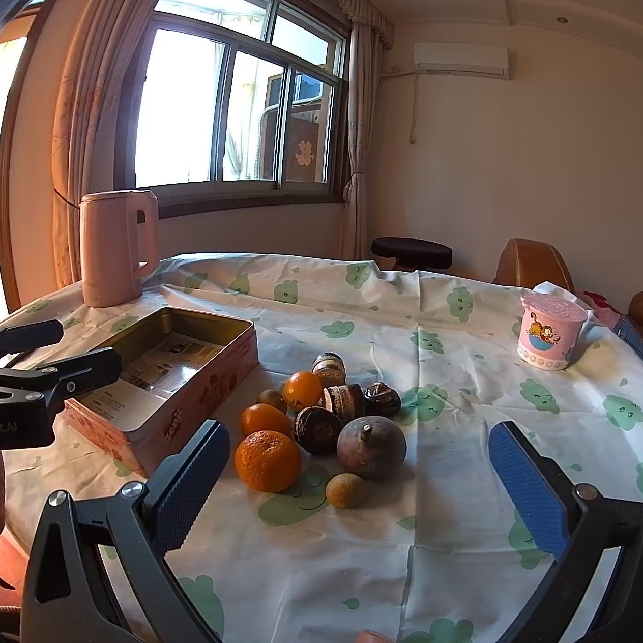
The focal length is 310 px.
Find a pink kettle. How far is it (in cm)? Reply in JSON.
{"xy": [113, 269], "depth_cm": 43.6}
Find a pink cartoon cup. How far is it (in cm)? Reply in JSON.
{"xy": [551, 322], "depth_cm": 34.7}
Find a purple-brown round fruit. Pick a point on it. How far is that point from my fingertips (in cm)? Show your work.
Where the fingertips would meet: pixel (361, 418), depth ≈ 12.9 cm
Purple-brown round fruit: pixel (370, 442), depth ≈ 19.5 cm
Forward = object depth - fingertip depth = 19.5 - 12.9 = 6.6 cm
Right of the fingertips ≈ 0.7 cm
Down from the fingertips ≈ 3.5 cm
Distance = sqrt(forward^2 + right^2 + down^2) = sqrt(6.6^2 + 0.7^2 + 3.5^2) = 7.5 cm
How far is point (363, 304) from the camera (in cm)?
48.7
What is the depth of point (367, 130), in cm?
207.5
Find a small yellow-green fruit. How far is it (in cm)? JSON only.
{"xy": [348, 488], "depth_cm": 18.1}
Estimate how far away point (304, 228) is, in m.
2.044
